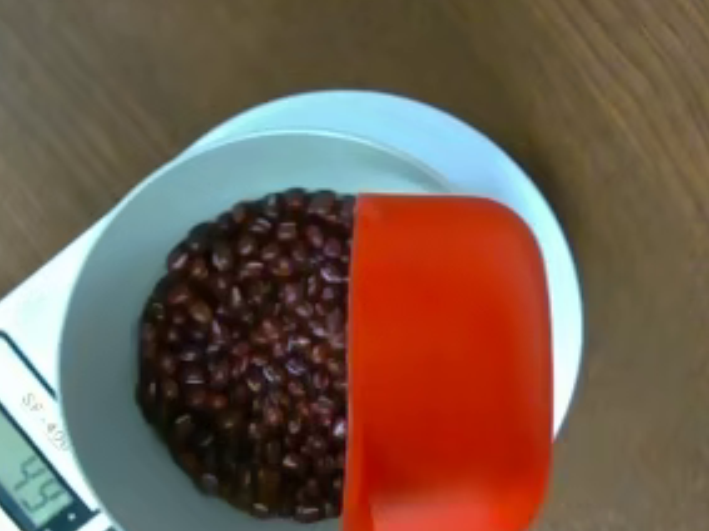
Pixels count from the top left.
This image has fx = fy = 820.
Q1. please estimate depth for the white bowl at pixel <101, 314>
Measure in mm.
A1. 215

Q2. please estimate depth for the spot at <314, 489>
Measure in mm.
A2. 234

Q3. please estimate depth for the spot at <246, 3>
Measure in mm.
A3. 286

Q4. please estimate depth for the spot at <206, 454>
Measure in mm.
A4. 233

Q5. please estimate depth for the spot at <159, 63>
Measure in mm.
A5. 285

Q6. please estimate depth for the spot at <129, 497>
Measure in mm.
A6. 209

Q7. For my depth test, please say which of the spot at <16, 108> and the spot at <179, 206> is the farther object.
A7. spot at <16, 108>

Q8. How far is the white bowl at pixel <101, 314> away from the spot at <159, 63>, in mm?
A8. 108

